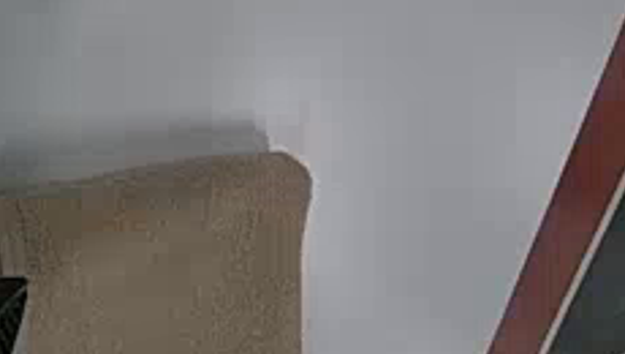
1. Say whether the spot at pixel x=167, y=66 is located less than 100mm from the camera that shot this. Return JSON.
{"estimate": false}
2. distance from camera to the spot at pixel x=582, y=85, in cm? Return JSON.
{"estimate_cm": 51.9}
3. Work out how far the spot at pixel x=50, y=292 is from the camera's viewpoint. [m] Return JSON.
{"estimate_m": 0.273}
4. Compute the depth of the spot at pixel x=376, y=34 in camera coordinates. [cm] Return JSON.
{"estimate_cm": 33.9}
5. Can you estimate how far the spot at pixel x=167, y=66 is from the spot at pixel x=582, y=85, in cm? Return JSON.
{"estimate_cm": 39.2}
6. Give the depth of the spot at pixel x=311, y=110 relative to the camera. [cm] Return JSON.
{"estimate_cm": 33.9}
